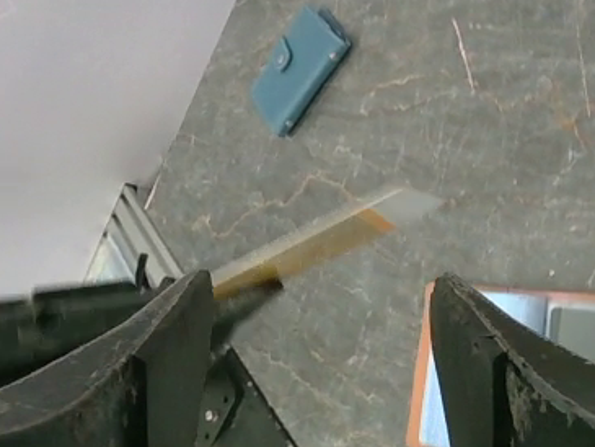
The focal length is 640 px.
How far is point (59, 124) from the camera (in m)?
0.775
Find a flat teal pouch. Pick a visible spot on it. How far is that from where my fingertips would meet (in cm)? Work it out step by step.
Where the fingertips would meet: pixel (319, 286), depth ~ 14.9 cm
Flat teal pouch: pixel (300, 70), depth ~ 56.8 cm
Forward = object depth - fingertip depth = 56.8 - 14.9 = 41.9 cm
Right of the fingertips ~ -2.2 cm
Down from the fingertips ~ -14.2 cm
Distance = sqrt(forward**2 + right**2 + down**2) = sqrt(41.9**2 + (-2.2)**2 + (-14.2)**2) = 44.3 cm
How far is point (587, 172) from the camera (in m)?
0.357
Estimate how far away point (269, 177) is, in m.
0.596
